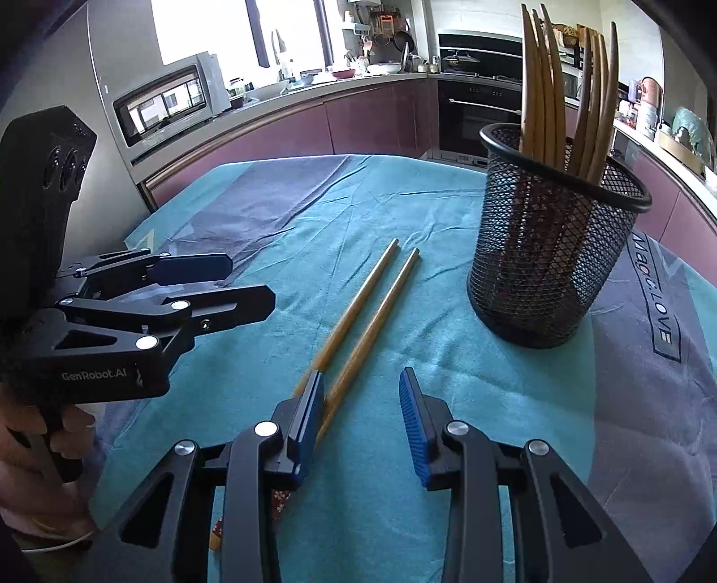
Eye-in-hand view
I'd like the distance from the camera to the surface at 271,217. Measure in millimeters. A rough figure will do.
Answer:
250 mm
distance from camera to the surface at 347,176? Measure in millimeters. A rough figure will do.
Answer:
277 mm
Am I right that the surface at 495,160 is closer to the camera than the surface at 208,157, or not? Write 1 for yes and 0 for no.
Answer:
1
